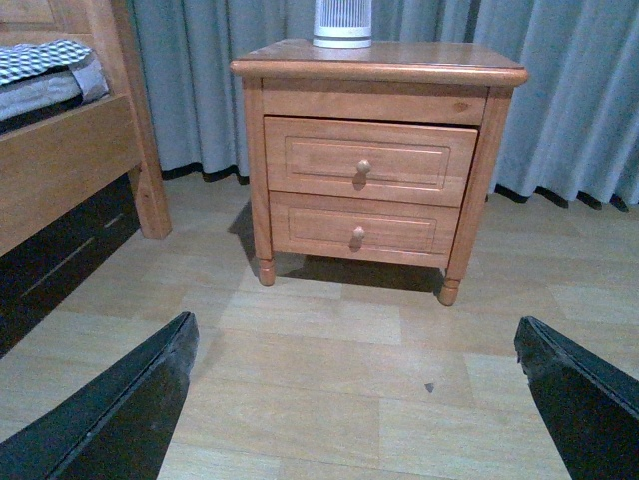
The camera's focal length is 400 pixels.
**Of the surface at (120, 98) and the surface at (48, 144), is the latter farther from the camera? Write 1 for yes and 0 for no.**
0

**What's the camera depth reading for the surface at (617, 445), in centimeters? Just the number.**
7.2

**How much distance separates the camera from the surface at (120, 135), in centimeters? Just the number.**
85.9

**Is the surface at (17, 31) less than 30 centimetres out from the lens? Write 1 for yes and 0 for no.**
0

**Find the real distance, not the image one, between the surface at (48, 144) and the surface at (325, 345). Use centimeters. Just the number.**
60.6

